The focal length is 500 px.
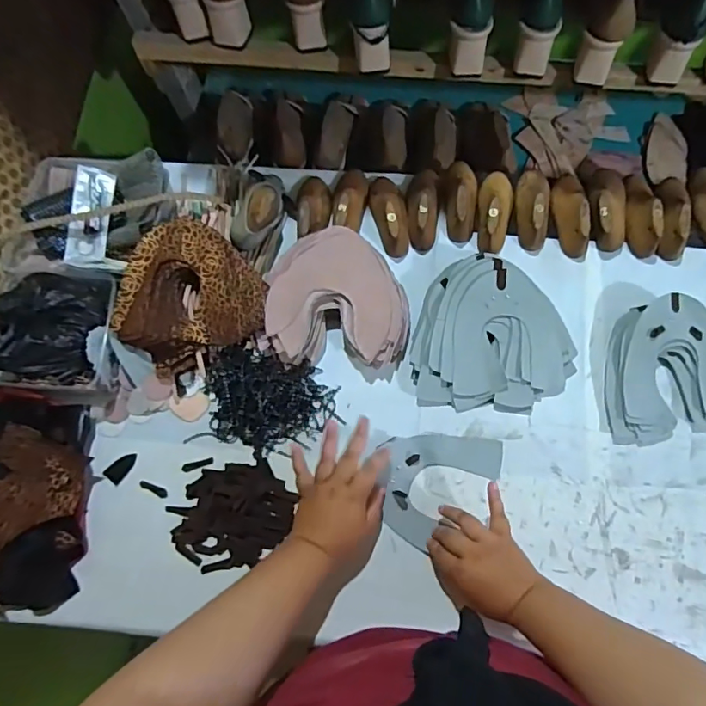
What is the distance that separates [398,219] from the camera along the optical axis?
0.754 meters

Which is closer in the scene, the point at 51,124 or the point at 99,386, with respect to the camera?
the point at 99,386

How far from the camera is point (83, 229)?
77.9cm

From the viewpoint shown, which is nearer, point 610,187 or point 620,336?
point 620,336

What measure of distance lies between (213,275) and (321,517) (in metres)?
0.350

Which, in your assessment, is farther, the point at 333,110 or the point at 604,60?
the point at 333,110

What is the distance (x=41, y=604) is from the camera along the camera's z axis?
24.10 inches

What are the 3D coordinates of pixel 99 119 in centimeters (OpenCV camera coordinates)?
(-49.5, -45.5, 108.3)

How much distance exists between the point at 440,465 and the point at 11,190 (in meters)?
0.753

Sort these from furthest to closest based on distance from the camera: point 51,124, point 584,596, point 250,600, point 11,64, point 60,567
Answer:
point 51,124 > point 11,64 > point 60,567 > point 584,596 > point 250,600

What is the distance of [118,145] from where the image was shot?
1.161 metres

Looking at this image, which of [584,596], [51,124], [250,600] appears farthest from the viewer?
[51,124]

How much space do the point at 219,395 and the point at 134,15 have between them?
0.624m

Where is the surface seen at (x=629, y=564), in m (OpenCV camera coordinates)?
(0.340, 0.260, 0.564)

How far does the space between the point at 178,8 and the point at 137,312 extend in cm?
44.4

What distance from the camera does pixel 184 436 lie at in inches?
27.20

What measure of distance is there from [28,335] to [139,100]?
2.529 ft

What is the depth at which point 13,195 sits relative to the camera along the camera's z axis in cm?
81.9

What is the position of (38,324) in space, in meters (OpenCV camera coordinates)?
(-0.383, -0.031, 0.660)

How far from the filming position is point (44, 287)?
701 mm

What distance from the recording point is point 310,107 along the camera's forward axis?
1091 mm

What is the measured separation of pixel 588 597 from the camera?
554 millimetres

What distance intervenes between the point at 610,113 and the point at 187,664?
116.0 centimetres
